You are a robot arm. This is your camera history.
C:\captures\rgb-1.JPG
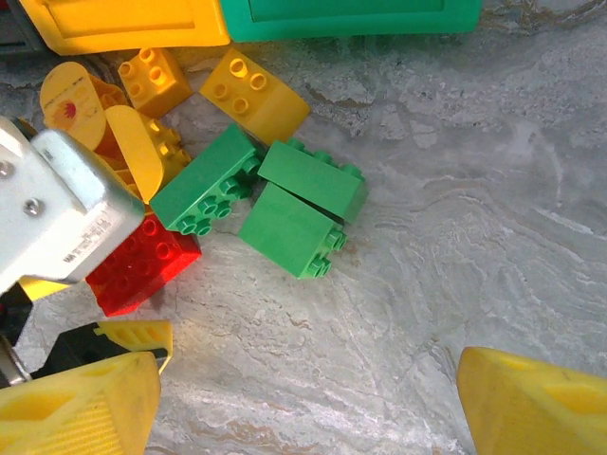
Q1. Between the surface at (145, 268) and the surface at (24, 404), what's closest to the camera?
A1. Should be the surface at (24, 404).

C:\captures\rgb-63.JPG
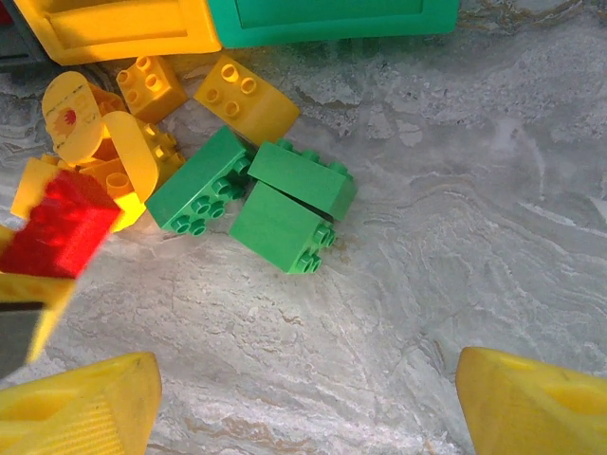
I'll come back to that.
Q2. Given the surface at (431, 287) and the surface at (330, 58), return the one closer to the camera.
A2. That's the surface at (431, 287).

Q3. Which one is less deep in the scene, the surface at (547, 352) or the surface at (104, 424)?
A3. The surface at (104, 424) is closest.

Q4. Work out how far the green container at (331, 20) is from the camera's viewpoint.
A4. 17.8 cm.

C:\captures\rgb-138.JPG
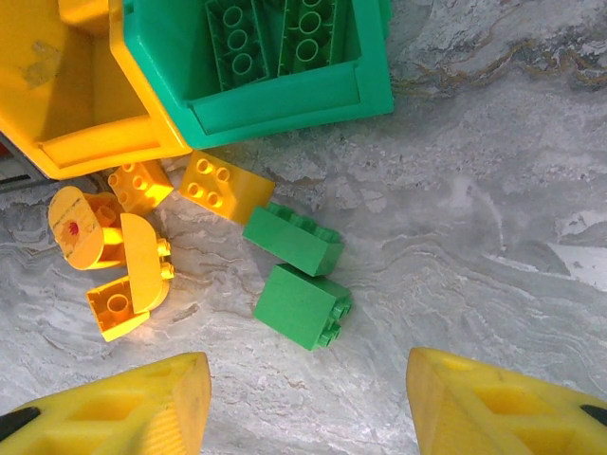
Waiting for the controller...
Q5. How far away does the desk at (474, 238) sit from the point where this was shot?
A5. Looks like 19.3 cm.

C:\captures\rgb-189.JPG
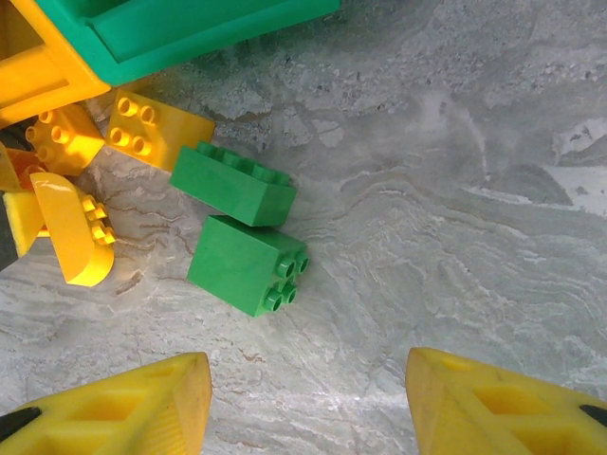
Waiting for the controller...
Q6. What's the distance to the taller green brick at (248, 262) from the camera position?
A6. Depth: 15.5 cm.

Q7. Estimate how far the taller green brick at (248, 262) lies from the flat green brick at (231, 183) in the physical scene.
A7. Around 3.5 cm.

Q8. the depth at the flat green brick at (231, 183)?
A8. Maybe 15.7 cm.

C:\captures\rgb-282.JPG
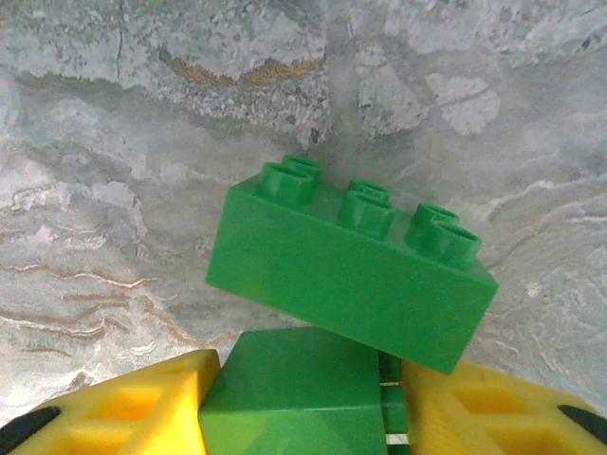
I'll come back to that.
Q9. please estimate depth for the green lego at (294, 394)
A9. Roughly 7.7 cm.

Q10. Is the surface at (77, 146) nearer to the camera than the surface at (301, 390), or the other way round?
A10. The surface at (301, 390) is closest.

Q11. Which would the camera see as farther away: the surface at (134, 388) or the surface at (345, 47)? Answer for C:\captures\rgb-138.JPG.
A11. The surface at (345, 47), by depth.

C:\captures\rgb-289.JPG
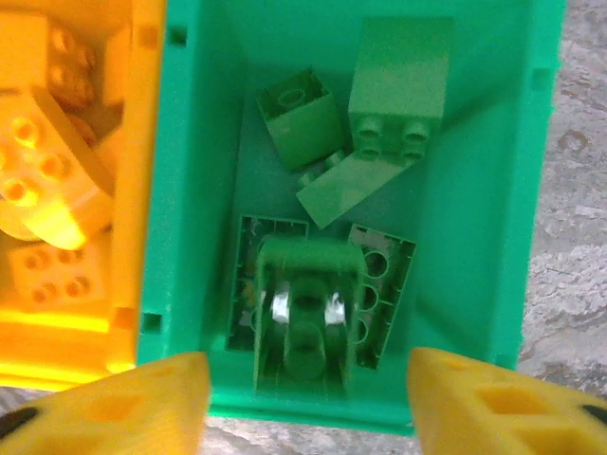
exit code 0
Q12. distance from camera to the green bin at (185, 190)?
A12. The camera is 11.9 cm from the green bin at (185, 190).

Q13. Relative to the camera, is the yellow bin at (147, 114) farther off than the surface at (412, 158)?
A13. nope

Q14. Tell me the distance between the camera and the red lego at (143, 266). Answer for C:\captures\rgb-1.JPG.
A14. 21.0 cm, roughly.

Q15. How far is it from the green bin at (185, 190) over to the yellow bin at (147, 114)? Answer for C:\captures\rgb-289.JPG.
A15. Roughly 2.6 cm.

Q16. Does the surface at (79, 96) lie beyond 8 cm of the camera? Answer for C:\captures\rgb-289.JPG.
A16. yep

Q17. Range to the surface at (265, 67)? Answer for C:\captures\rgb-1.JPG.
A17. Looks like 22.1 cm.

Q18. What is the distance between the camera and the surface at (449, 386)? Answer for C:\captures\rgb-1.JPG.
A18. Roughly 17.8 cm from the viewpoint.

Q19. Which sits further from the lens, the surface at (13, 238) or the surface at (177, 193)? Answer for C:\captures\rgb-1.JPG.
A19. The surface at (177, 193) lies farther out.

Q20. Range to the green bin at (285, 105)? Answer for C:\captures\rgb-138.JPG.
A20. Somewhere near 19.1 cm.

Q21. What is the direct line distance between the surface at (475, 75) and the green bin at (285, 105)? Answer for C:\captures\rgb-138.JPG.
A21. About 10.3 cm.

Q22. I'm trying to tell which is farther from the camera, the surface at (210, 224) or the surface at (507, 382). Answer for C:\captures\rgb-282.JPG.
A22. That would be the surface at (210, 224).

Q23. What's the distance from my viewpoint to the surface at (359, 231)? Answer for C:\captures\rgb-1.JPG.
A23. Close to 19.7 cm.

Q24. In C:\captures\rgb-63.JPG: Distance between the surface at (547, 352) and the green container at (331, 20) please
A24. roughly 18.6 cm

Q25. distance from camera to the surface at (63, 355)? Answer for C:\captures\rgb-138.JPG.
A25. Around 29.5 cm.

